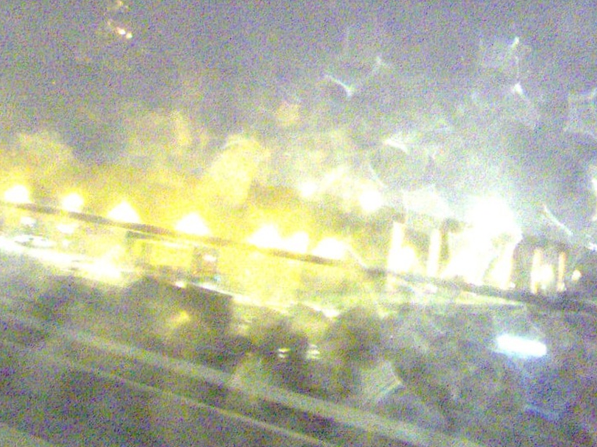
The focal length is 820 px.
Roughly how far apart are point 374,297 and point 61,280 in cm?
330

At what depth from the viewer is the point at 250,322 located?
21.1 feet

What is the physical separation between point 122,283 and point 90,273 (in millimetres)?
505

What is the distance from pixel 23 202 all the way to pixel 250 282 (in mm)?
2729

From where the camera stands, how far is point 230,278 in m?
6.73

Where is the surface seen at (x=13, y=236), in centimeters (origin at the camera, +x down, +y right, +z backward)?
(12, -267, -813)

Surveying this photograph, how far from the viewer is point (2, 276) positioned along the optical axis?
8.13 meters

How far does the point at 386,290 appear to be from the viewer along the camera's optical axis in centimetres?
572

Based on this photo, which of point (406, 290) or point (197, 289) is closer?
point (406, 290)

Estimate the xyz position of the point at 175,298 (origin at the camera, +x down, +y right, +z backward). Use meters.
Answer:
(0.59, -1.00, -6.99)

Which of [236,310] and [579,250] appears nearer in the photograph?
[579,250]

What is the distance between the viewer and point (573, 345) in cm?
398

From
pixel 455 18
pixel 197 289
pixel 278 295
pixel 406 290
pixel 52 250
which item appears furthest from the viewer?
pixel 52 250

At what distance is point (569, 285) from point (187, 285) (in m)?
3.84

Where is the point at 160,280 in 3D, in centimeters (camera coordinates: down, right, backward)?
(46, -113, -708)

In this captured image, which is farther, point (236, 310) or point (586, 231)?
point (236, 310)

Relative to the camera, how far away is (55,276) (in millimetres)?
7816

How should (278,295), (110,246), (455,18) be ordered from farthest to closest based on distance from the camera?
(110,246) → (278,295) → (455,18)

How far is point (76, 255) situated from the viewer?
25.3 feet

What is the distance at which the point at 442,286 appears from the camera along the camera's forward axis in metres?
5.55

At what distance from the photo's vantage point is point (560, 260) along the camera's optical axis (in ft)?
12.2

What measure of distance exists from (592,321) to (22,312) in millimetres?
5882

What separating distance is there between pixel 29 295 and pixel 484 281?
4.36m
